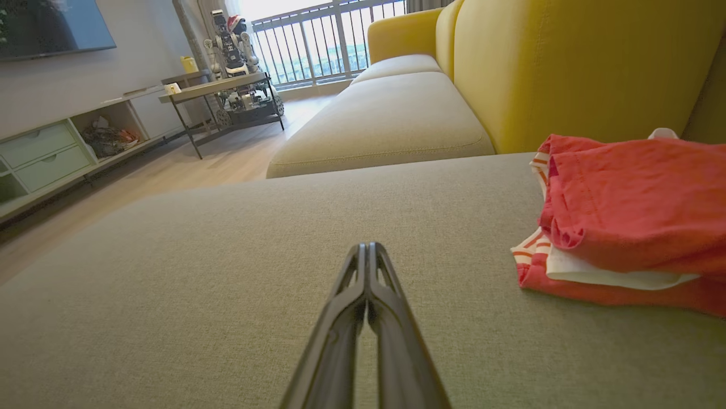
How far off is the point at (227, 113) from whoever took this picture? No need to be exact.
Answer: 2781 millimeters
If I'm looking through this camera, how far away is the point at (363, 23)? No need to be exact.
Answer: 3346 millimeters
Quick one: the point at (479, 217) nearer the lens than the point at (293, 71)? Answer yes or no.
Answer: Yes
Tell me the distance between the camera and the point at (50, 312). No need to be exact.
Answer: 289 millimeters
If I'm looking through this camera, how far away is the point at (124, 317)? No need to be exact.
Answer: 262 millimeters
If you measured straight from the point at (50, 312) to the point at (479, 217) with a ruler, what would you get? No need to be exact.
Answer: 471 millimeters
